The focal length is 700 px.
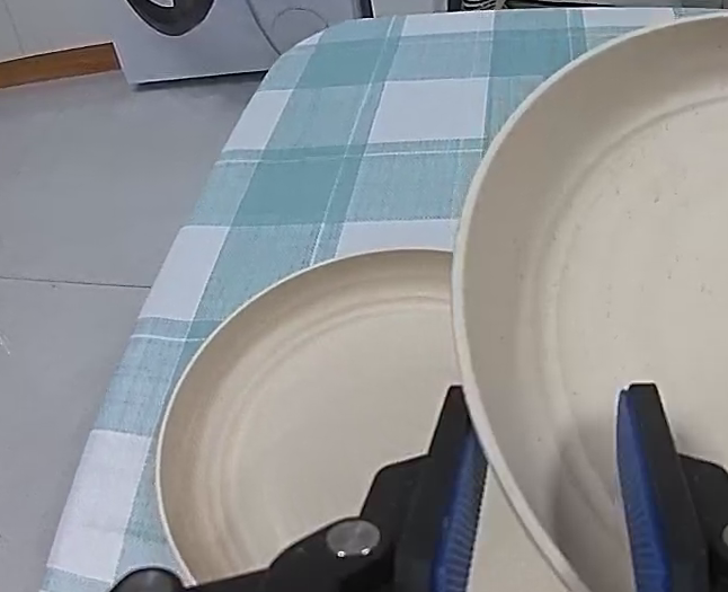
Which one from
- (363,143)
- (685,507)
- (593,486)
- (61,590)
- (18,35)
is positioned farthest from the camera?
(18,35)

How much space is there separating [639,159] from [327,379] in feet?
0.637

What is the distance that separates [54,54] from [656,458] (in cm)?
194.8

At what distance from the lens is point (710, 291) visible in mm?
141

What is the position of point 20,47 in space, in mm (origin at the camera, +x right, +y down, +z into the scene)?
(-1008, -637, 1692)

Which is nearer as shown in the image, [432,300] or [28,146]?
[432,300]

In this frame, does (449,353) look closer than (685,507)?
No

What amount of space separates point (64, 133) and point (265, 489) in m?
1.481

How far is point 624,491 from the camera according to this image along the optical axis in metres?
0.101

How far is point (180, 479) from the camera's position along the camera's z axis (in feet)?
0.933

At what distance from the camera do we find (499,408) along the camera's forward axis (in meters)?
0.118

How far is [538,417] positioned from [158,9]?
4.299 ft

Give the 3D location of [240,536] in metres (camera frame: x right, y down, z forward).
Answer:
(-0.056, 0.100, 0.277)

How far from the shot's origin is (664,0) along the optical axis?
1395 millimetres

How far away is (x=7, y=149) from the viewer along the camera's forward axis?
1.558 m

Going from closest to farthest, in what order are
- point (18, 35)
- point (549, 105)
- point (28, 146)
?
point (549, 105)
point (28, 146)
point (18, 35)

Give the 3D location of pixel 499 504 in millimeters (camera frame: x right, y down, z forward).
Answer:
(50, 83, 263)

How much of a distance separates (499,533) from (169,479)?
0.137 meters

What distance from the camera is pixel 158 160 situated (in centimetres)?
135.1

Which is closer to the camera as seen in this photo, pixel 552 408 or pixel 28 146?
pixel 552 408

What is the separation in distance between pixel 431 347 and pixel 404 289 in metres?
0.034

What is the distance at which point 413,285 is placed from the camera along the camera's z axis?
334 millimetres

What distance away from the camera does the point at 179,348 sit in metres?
0.361
